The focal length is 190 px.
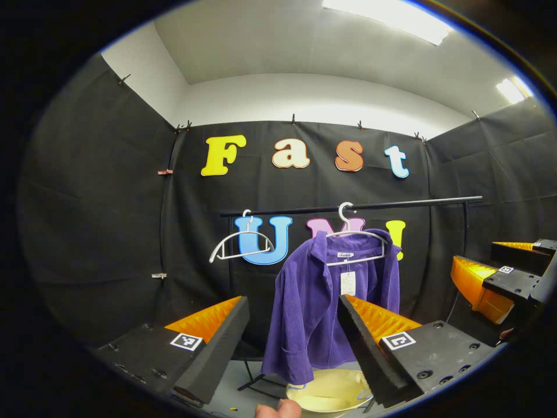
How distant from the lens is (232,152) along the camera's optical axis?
1.125m

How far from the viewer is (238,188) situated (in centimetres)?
109.4

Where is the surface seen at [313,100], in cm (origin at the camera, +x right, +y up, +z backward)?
(31.3, 121.1, -150.5)

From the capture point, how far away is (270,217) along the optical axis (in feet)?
3.471

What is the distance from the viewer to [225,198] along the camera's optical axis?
1088 millimetres

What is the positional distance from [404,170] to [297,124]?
2.702 feet

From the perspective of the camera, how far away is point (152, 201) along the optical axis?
0.959m

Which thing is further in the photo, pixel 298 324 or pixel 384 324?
pixel 298 324

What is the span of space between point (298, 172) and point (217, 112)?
3.827 feet

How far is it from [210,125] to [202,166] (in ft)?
1.259

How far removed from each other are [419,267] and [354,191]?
29.97 inches

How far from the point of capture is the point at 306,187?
1.088 meters

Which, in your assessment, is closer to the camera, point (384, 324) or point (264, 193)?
point (384, 324)

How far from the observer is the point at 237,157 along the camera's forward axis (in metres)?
1.121

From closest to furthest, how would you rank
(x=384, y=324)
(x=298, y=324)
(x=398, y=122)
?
(x=384, y=324), (x=298, y=324), (x=398, y=122)

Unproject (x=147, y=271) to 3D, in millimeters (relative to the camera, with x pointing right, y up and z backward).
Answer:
(-788, -413, -843)

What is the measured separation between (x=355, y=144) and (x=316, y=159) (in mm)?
316

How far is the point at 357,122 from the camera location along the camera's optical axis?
122.9 centimetres

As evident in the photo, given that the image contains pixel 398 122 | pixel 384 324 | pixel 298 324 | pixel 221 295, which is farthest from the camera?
pixel 398 122

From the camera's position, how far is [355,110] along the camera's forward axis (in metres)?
1.431

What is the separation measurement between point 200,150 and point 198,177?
8.90 inches

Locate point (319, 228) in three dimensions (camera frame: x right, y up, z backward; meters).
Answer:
(0.234, -0.125, -1.025)

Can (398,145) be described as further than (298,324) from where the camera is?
Yes
